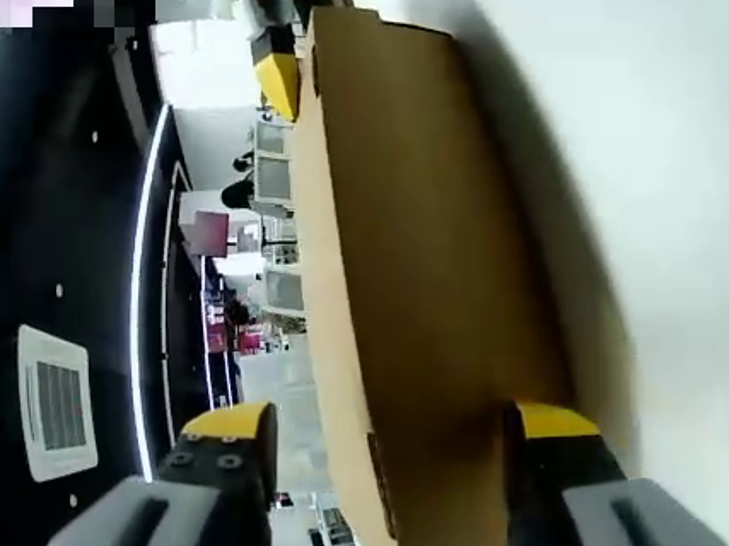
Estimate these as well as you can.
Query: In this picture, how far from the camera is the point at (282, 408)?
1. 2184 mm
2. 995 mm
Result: 2
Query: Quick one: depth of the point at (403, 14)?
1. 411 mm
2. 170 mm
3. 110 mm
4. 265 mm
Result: 4
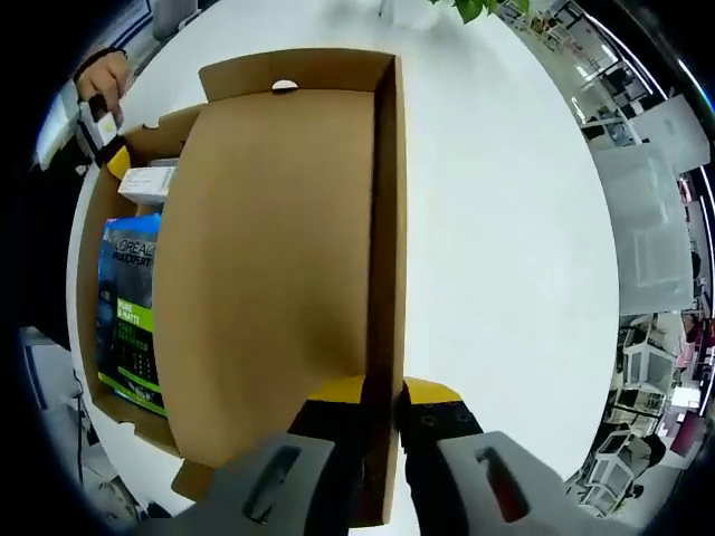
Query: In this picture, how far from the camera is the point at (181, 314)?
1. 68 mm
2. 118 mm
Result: 2
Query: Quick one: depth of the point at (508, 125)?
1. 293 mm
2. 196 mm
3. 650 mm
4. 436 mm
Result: 1
